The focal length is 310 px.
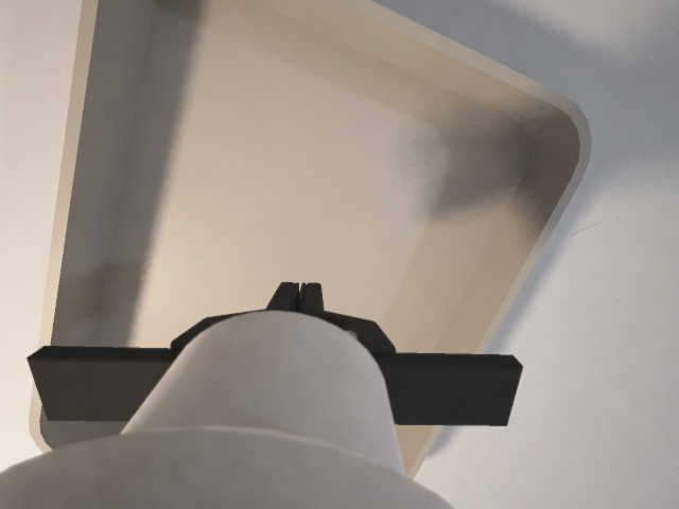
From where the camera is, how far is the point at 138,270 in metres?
0.193

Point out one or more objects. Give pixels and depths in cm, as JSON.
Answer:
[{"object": "tray", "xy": [296, 179], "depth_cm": 18.4}]

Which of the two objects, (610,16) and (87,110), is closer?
(87,110)

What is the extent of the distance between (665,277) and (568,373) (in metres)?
0.098

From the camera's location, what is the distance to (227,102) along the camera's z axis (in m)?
0.170

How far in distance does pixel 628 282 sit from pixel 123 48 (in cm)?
34.2

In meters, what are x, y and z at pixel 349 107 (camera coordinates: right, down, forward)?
(0.006, -0.084, 0.175)

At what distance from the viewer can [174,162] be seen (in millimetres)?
177

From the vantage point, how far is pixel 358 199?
0.190 meters

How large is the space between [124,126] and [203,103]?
0.139ft

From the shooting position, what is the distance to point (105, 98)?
143 mm

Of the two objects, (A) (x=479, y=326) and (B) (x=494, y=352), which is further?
(B) (x=494, y=352)

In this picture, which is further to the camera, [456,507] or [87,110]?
[456,507]

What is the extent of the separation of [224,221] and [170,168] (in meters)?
0.042

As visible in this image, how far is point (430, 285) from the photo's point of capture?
210 mm

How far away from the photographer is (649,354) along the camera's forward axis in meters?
0.243

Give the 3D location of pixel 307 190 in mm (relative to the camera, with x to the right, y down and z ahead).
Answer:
(-20, -39, 186)

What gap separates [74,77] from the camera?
0.424 ft
